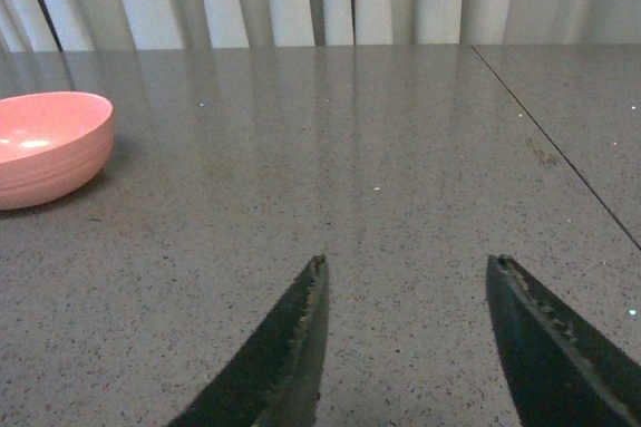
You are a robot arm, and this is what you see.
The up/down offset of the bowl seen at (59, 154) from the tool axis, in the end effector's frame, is 71 mm down.
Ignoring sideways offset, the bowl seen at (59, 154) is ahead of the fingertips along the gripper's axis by 183 mm.
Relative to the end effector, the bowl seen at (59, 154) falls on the left.
